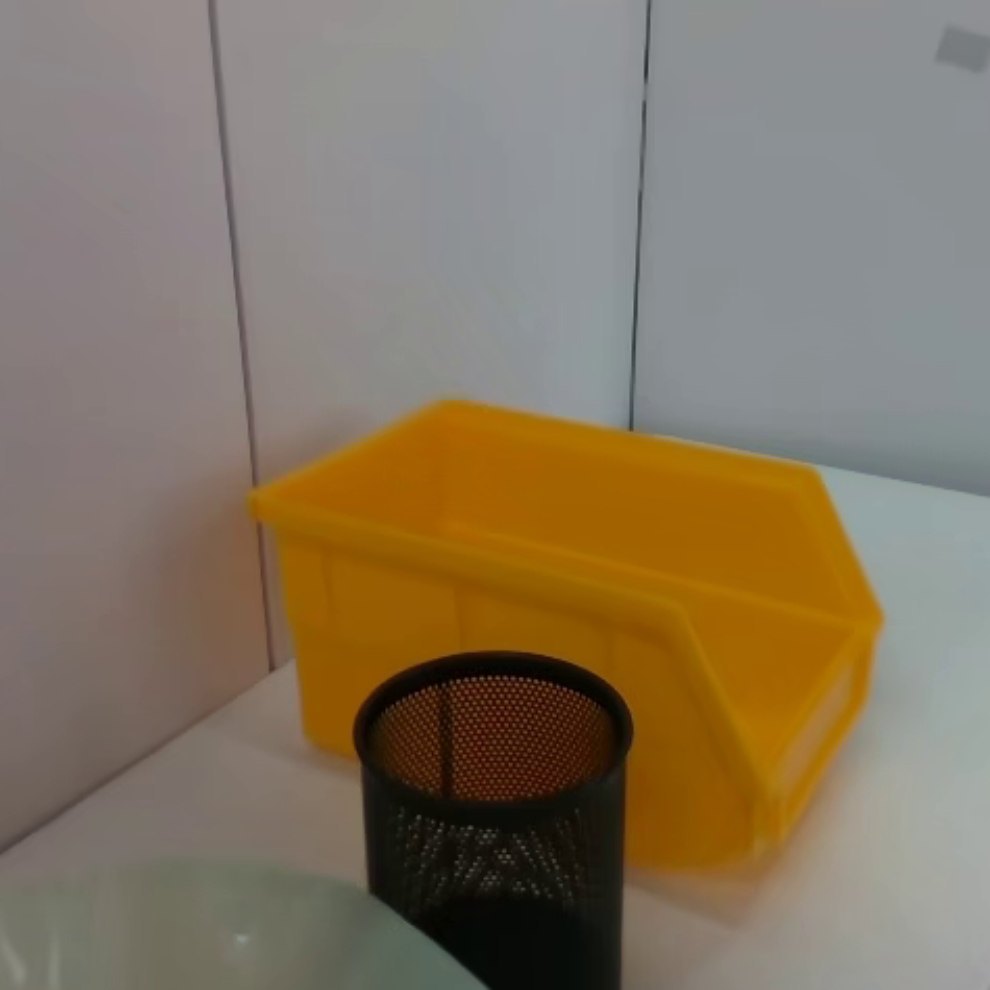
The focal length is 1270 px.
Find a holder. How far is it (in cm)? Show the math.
Position in the image: (495, 824)
Edges: (363, 818), (623, 831)
Span in pixels = √((623 - 363)² + (831 - 818)²) = 260 px
Actual span ≈ 7.5 cm
Distance from the camera = focal length × actual span / span in pixels = 1270 × 7.5 / 260 = 36.6 cm
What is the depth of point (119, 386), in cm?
47.0
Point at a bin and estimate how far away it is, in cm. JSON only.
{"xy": [576, 605], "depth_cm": 42.6}
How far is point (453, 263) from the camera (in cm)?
66.3
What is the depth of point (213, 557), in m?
0.536
